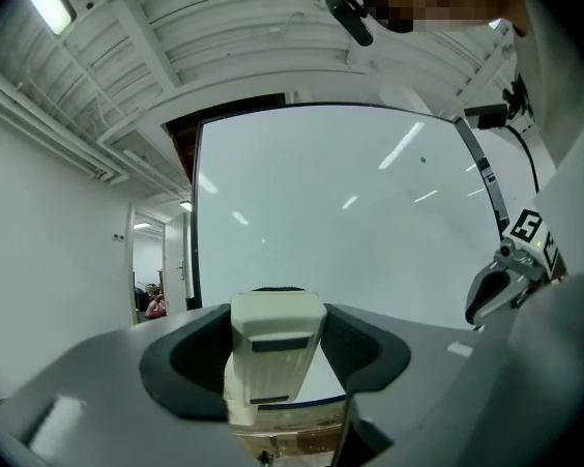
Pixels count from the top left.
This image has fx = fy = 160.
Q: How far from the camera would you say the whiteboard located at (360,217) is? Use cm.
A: 37.6
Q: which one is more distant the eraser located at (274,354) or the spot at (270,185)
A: spot at (270,185)
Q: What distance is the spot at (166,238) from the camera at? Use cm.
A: 255.5
